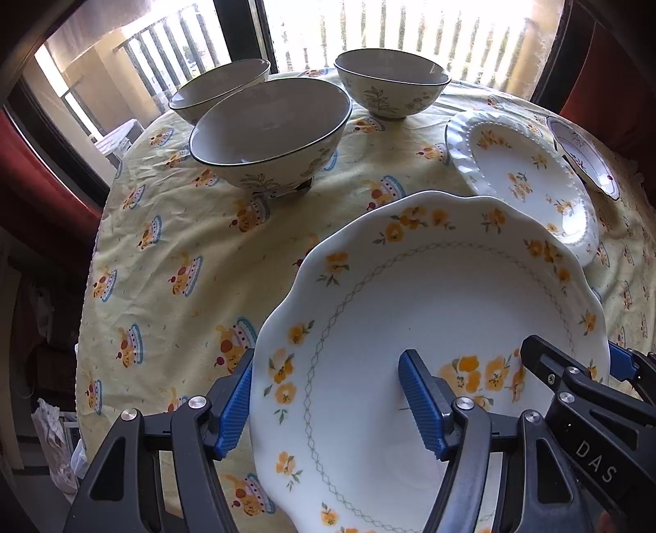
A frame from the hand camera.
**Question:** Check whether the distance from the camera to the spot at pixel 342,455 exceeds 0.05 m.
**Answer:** Yes

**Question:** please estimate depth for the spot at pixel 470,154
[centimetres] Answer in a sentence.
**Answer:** Looking through the camera, the spot at pixel 470,154 is about 18.0 cm away.

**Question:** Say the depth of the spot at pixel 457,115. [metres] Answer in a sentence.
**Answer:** From the viewpoint of this photo, the spot at pixel 457,115 is 0.199 m away.

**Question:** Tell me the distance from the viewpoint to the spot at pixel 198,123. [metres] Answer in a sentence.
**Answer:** The range from the camera to the spot at pixel 198,123 is 0.157 m.

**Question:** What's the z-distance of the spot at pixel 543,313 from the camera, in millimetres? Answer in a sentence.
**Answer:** Looking through the camera, the spot at pixel 543,313 is about 118 mm away.

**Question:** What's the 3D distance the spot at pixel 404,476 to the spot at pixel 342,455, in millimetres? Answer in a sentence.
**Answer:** The straight-line distance between the spot at pixel 404,476 and the spot at pixel 342,455 is 40 mm.

